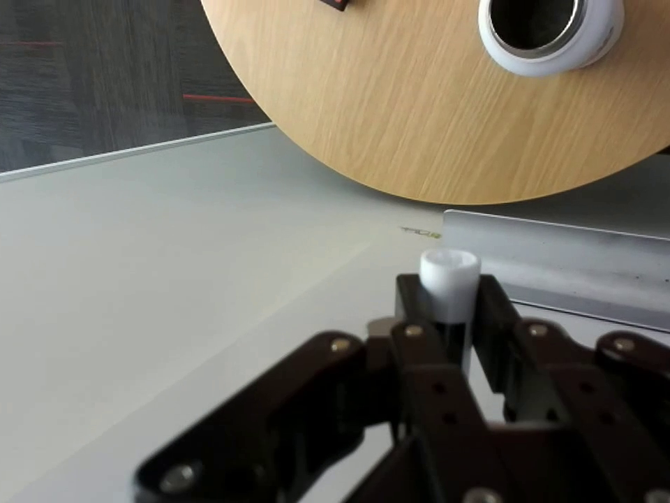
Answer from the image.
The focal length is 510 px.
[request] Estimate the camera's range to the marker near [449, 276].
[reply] 15.3 centimeters, roughly.
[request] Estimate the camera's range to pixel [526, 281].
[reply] 40.6 centimeters, roughly.
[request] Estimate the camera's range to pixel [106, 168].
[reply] 96.2 centimeters, roughly.
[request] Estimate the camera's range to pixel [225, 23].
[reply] 72.4 centimeters, roughly.
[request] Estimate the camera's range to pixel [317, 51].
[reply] 66.7 centimeters, roughly.
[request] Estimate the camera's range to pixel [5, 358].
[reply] 36.0 centimeters, roughly.
